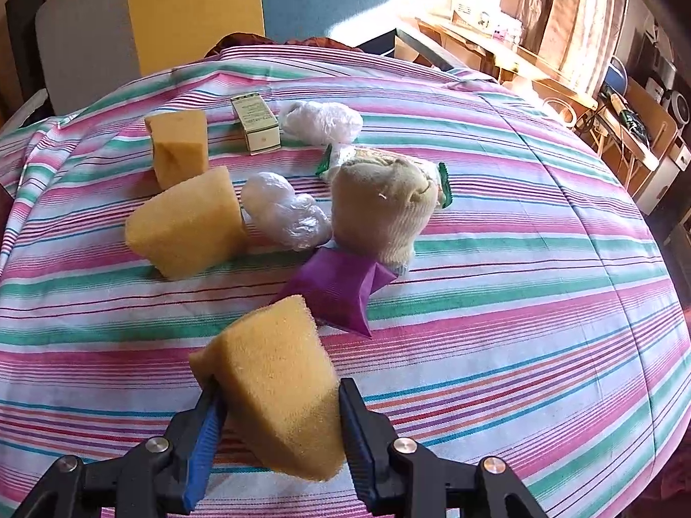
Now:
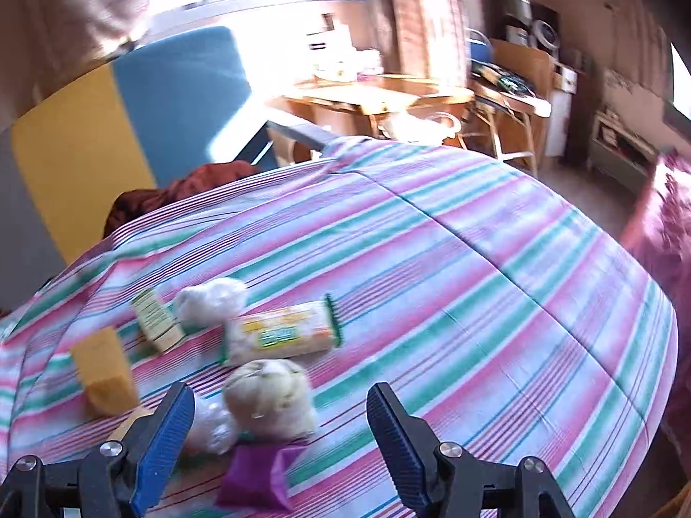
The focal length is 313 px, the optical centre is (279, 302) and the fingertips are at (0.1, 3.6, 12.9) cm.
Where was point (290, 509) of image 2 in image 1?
[361, 340]
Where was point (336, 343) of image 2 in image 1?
[442, 204]
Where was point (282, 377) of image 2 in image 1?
[418, 172]
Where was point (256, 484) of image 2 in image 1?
[338, 291]
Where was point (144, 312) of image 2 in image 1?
[243, 109]
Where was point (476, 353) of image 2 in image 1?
[559, 286]
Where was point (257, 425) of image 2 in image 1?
[366, 218]
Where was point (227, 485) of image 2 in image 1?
[299, 280]
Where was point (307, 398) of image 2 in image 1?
[428, 213]
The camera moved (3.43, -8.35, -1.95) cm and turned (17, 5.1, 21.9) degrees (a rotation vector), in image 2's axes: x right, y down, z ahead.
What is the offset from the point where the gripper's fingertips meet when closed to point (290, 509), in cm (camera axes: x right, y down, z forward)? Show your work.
Same point in image 1: (361, 340)
Lens distortion: too large to triangulate
Estimated depth ≈ 15.9 cm
Right of the camera ≈ 0.7 cm
Down from the camera ≈ 12.5 cm
From the fingertips = (right, down, depth) - fingertips = (0.7, 12.5, 15.9) - (0.1, 3.6, 12.9) = (0.6, 8.9, 3.0) cm
Would closing now pinch that exact spot? no
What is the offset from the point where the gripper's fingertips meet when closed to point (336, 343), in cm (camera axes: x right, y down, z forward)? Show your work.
Same point in image 1: (442, 204)
Lens distortion: too large to triangulate
Estimated depth ≈ 25.5 cm
Right of the camera = (x - centre x) × depth / focal length = (336 - 279) × 25.5 / 313 = 4.6 cm
Down from the camera = (y - centre y) × depth / focal length = (343 - 302) × 25.5 / 313 = 3.3 cm
From the fingertips = (right, down, depth) - fingertips = (4.6, 3.3, 25.5) - (0.1, 3.6, 12.9) = (4.5, -0.3, 12.6) cm
Would closing now pinch that exact spot? no
